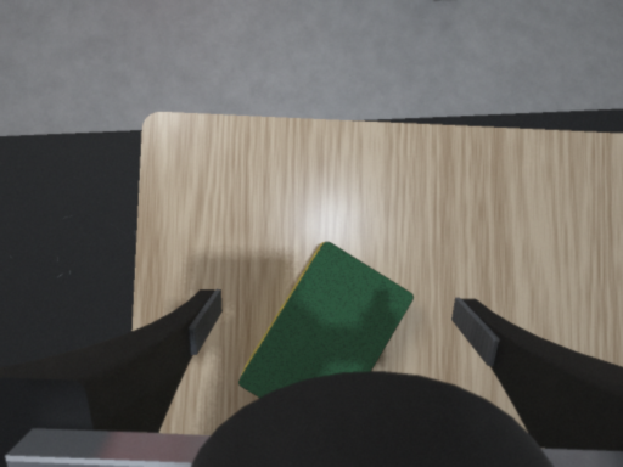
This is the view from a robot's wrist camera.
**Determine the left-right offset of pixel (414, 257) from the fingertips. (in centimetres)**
6.6 to the right

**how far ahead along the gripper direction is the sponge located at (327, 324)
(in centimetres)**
6.8

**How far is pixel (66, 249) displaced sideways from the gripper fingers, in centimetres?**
18.8 to the left

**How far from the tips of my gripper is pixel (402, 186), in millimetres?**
143

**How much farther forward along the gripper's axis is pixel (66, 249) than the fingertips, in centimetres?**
9.4

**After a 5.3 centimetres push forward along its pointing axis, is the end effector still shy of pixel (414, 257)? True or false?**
True

